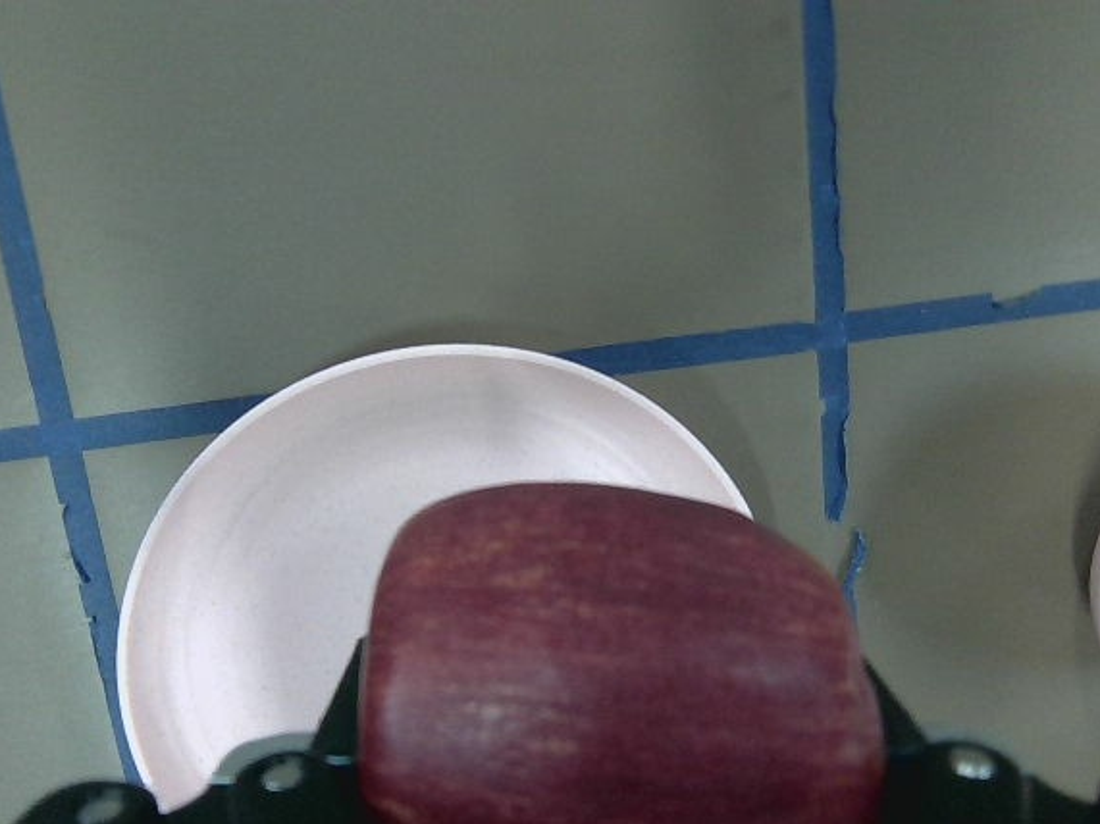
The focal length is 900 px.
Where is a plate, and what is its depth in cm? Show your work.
Pixel: (291, 559)
Opposite edges: (117, 655), (635, 391)
Span in pixels = sqrt((635 - 117)^2 + (655 - 391)^2) = 581 px
Real span: about 16.8 cm
Depth = focal length * real span / span in pixels = 900 * 16.8 / 581 = 26.0 cm
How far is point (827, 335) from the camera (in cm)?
28.9
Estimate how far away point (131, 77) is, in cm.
25.4
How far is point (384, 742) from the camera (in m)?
0.108
